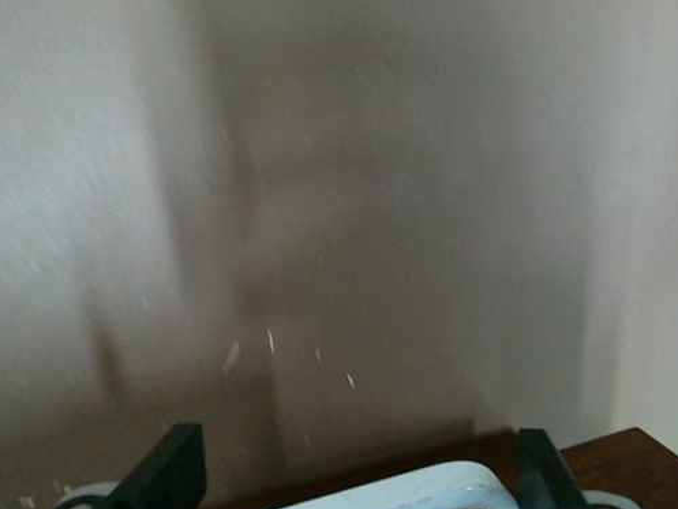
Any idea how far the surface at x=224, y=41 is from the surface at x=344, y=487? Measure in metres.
approximately 0.241 m
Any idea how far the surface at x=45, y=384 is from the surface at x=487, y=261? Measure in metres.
approximately 0.227 m
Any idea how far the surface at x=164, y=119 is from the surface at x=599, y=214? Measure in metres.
approximately 0.233 m
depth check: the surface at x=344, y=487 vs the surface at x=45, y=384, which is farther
the surface at x=344, y=487
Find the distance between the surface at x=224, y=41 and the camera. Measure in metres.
approximately 0.227 m
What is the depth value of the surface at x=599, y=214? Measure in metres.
approximately 0.293 m
